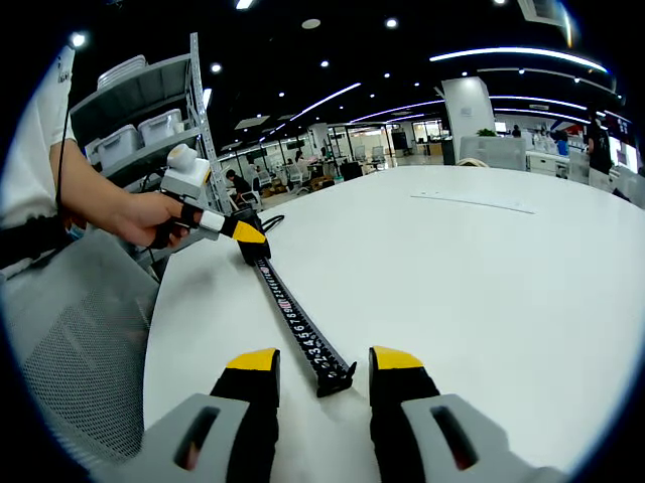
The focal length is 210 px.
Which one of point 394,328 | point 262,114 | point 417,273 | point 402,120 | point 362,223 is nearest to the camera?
point 394,328

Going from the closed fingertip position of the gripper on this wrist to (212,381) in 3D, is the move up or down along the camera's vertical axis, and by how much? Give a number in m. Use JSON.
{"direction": "down", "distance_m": 0.047}

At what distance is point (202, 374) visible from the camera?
0.139 m

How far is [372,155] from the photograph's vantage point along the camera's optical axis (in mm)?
4998

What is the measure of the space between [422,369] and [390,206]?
0.393 metres

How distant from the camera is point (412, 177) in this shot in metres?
0.702

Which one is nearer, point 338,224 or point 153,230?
point 153,230

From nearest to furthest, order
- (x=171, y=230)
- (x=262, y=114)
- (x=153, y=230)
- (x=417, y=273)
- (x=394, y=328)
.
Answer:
(x=394, y=328), (x=417, y=273), (x=153, y=230), (x=171, y=230), (x=262, y=114)

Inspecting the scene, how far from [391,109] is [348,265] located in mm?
6320

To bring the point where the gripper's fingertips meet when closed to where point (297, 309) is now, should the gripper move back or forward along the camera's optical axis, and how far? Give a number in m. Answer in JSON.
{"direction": "forward", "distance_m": 0.060}

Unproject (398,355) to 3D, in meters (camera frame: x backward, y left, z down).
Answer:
(-0.091, -0.036, 0.052)

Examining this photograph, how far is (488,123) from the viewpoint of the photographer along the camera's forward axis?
3.117 metres

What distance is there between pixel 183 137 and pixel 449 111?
5.354 metres

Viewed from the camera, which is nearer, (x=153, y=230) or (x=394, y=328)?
(x=394, y=328)

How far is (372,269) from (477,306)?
0.406ft

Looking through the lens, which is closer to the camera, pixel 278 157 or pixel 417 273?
pixel 417 273

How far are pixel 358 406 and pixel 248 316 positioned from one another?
14.7cm

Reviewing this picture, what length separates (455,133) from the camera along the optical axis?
12.475 ft

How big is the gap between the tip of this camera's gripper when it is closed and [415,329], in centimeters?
6.7

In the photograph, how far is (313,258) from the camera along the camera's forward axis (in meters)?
0.296

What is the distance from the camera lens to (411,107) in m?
4.708

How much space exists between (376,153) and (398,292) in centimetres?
561.7

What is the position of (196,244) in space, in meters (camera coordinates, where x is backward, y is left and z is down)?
(-0.580, 0.406, -0.015)

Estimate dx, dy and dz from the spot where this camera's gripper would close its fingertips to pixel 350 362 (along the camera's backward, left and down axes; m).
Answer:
(-0.008, -0.013, 0.018)

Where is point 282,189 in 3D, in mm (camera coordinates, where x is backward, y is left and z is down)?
(-5453, 1147, -1582)

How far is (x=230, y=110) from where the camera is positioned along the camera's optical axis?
3671 millimetres

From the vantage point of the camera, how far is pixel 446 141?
13.841 feet
